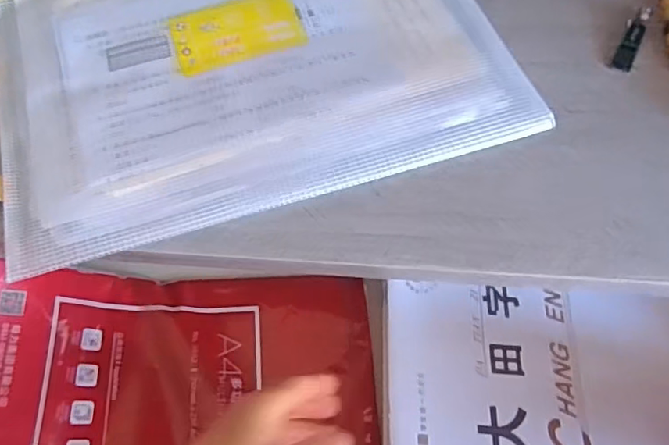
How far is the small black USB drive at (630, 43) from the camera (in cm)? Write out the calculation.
Edges: (645, 7), (618, 71)
Physical size ≈ 4.6 cm
Size in the image = sqrt((645 - 618)^2 + (71 - 7)^2) = 69 px
Focal length ≈ 530 px
Distance = focal length * physical size / size in the image = 530 * 4.6 / 69 = 35.3 cm
